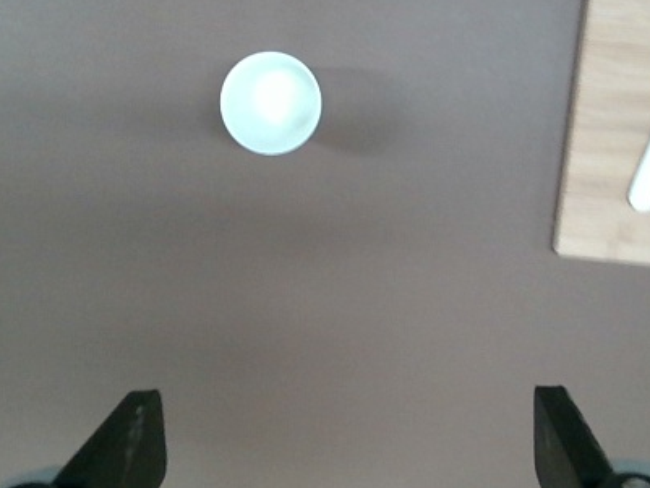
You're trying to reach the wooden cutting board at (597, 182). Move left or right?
Should be right.
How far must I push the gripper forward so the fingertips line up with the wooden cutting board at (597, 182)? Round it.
The wooden cutting board at (597, 182): 38 cm.
